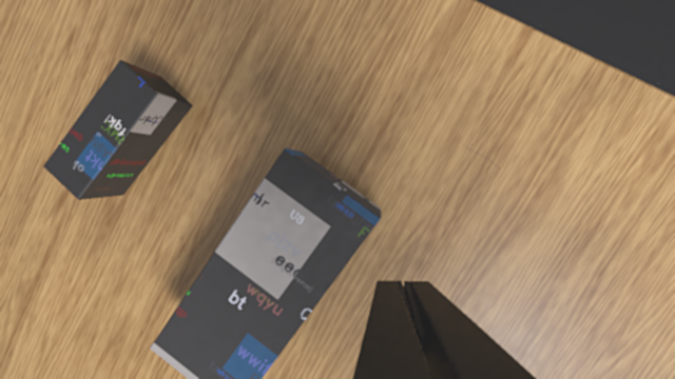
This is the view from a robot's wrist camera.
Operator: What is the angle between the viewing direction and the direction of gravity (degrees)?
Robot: 8°
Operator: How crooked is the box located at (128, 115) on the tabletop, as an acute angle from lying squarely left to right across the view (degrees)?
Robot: 48°
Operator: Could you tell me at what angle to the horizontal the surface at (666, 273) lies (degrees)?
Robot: 0°
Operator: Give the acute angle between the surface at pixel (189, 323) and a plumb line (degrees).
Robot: 90°
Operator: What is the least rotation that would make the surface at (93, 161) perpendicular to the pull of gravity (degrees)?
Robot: 0°
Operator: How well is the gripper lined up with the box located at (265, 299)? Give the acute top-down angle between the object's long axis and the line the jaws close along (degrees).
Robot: 55°
